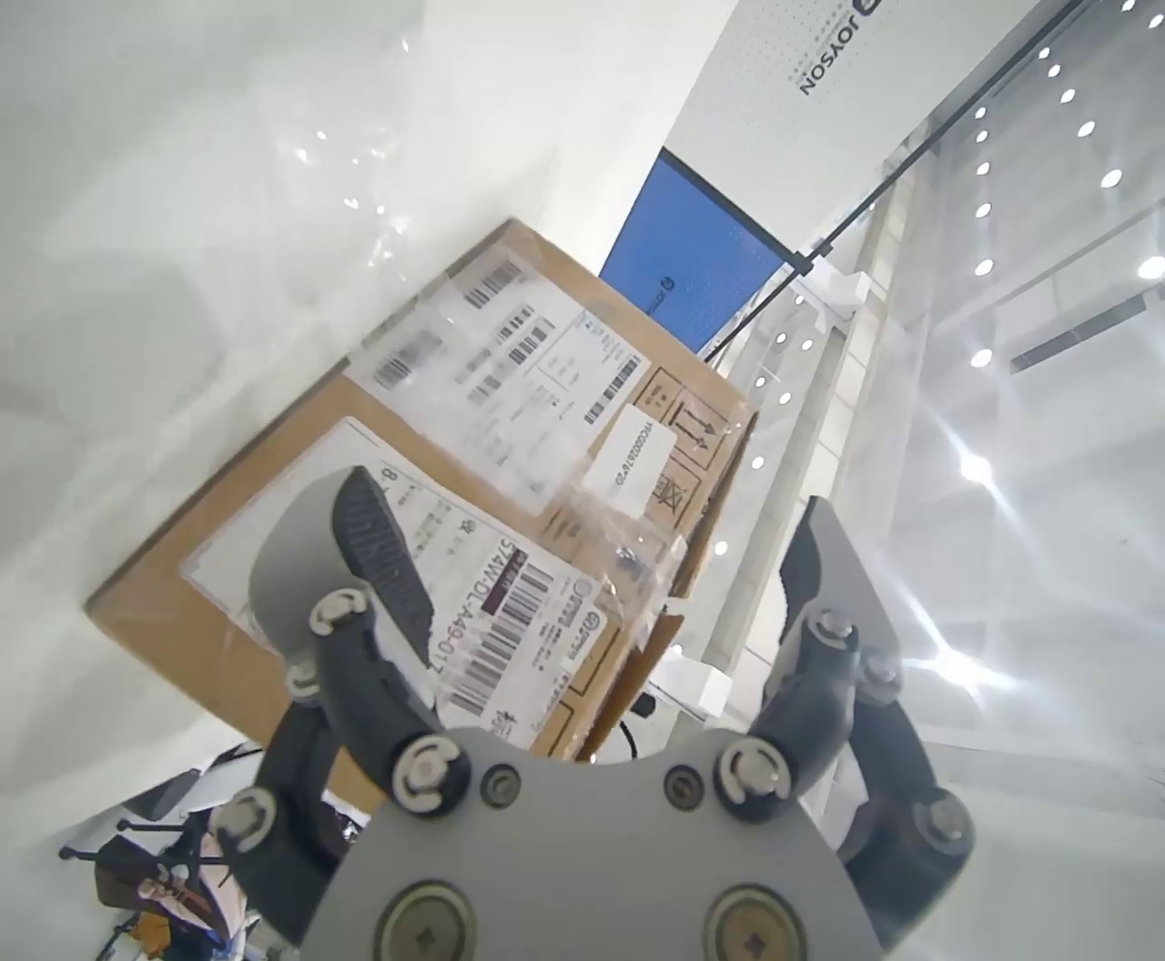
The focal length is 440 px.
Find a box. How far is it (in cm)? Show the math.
Position in the image: (552, 449)
Endpoints: (291, 408), (622, 665)
Apparent size = √((622 - 291)² + (665 - 408)²) = 419 px
Physical size ≈ 16.0 cm
Depth = focal length · physical size / apparent size = 440 · 16.0 / 419 = 16.8 cm
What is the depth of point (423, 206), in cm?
14.8
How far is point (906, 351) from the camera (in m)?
5.762
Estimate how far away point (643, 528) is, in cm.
18.6
